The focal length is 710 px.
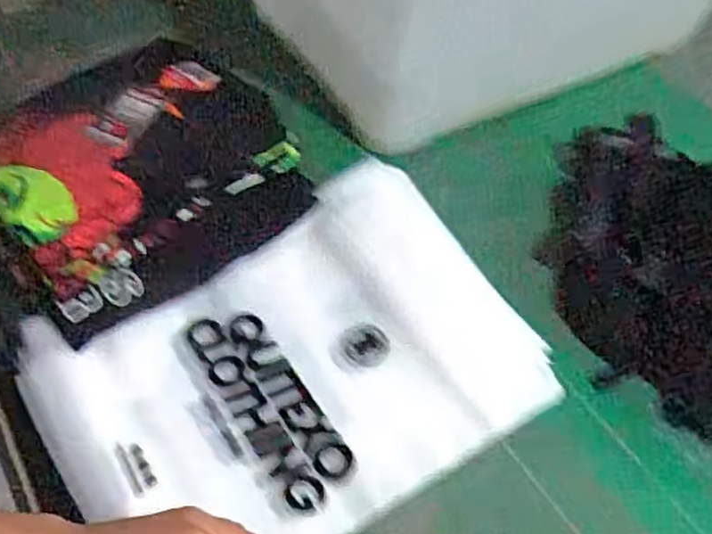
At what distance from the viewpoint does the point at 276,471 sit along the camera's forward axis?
22.27 inches

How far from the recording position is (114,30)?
3.224ft

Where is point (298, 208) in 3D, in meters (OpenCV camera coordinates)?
(-0.059, -0.058, 0.697)

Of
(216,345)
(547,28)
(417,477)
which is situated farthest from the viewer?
(547,28)

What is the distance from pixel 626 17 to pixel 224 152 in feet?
1.798

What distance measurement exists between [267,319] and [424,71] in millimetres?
480

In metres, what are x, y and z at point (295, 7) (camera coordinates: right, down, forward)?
(-0.078, -0.321, 0.877)

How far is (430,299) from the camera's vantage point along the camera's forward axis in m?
0.664

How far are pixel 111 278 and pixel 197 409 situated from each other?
0.141 m

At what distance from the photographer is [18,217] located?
1.943 feet

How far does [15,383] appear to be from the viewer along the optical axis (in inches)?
22.96

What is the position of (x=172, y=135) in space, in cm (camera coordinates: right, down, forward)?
(-18.0, -12.9, 67.6)

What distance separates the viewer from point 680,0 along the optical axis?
925 mm

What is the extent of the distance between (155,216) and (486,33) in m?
0.498

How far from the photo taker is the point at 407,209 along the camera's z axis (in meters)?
0.705

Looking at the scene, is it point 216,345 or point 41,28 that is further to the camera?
point 41,28

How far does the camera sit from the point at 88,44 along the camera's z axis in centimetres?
98.4

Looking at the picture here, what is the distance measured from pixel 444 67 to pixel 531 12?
0.417 ft

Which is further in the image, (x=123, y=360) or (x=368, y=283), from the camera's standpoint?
(x=368, y=283)

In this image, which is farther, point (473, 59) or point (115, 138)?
point (473, 59)

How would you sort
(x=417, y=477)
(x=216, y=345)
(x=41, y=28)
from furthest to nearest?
(x=41, y=28) > (x=216, y=345) > (x=417, y=477)

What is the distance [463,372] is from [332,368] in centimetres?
11.0

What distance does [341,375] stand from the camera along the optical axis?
2.034 feet
